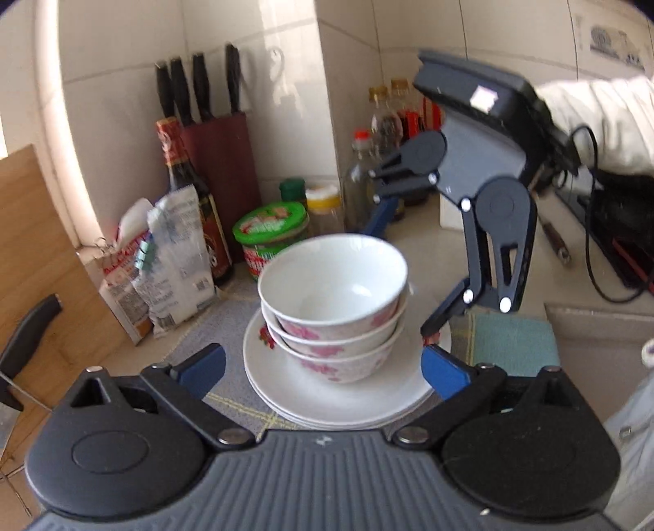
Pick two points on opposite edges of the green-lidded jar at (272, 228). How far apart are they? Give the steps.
Actual size ≈ 10.6 cm
Opposite edges: (244, 252), (302, 204)
Size in the image = sqrt((302 - 244)^2 + (252 - 204)^2) = 75 px
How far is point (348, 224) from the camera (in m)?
0.46
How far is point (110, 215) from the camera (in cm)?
34.5
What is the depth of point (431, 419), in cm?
6.6
